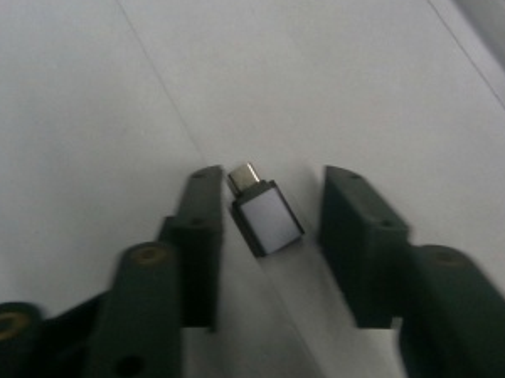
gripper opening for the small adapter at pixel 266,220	1.5 cm
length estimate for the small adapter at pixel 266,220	2.8 cm
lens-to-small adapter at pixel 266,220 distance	10.5 cm
